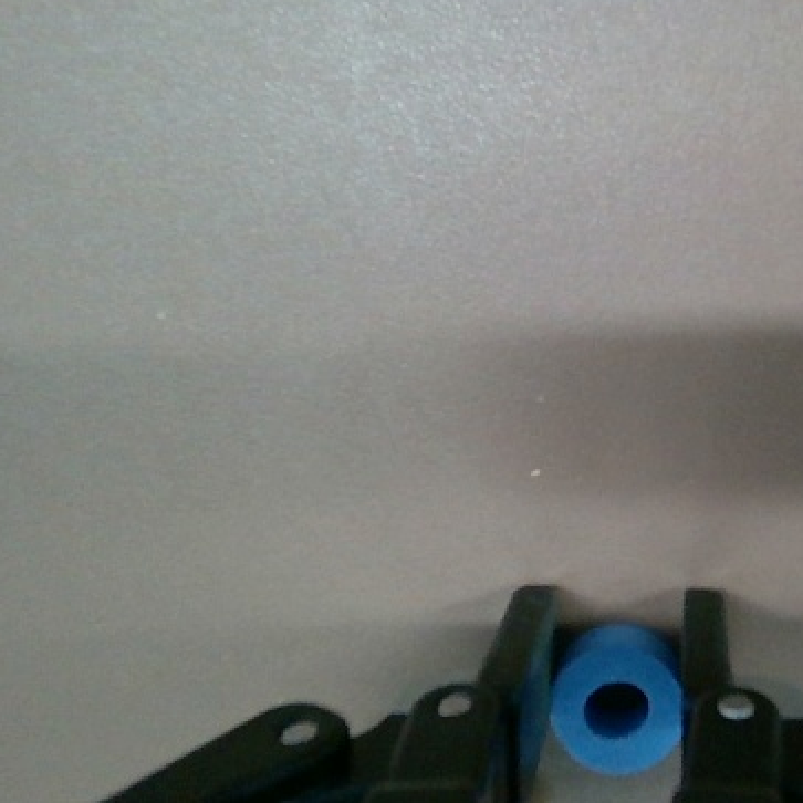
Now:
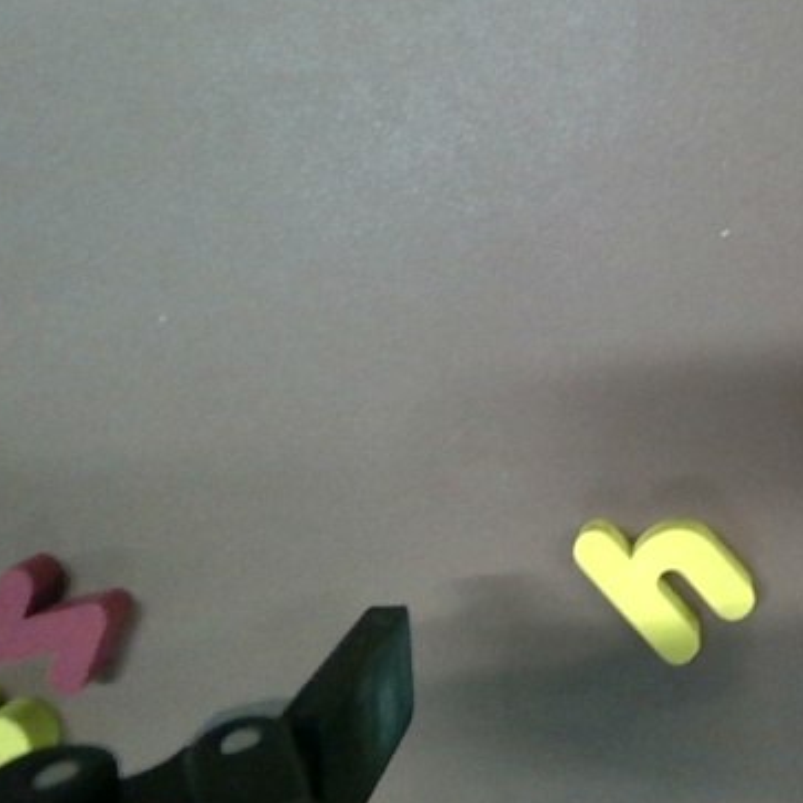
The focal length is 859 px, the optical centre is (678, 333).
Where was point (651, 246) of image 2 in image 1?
[454, 476]
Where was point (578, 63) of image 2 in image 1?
[388, 271]
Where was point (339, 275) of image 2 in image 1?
[108, 470]
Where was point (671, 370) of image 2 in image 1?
[467, 609]
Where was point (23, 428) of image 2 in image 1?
out of view
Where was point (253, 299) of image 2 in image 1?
[8, 487]
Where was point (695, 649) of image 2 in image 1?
out of view
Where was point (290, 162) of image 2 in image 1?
[60, 343]
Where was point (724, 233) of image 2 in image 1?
[535, 471]
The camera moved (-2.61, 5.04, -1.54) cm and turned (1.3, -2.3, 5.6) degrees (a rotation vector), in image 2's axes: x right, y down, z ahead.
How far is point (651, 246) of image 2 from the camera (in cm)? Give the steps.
Same point in image 1: (454, 476)
Lens distortion: small
Corrected for the turn = (454, 476) rotated by (-1.3, 2.3, -5.6) degrees = (505, 514)
Parallax in y = 514 - 246 = 268 px
Pixels from centre = 514 - 333 = 181 px
Depth = (focal length * move down - pixels from centre * move ahead) / parallax = (859 * 5.04 - 181 * (-1.54)) / 268 = (4329.36 - (-278.74)) / 268 = 4608.1 / 268 = 17.2 cm
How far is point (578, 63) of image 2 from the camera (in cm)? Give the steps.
Same point in image 1: (388, 271)
Lens distortion: small
Corrected for the turn = (388, 271) rotated by (-1.3, 2.3, -5.6) degrees = (423, 318)
Parallax in y = 318 - 63 = 255 px
Pixels from centre = 318 - 333 = -15 px
Depth = (focal length * move down - pixels from centre * move ahead) / parallax = (859 * 5.04 - (-15) * (-1.54)) / 255 = (4329.36 - 23.1) / 255 = 4306.26 / 255 = 16.9 cm
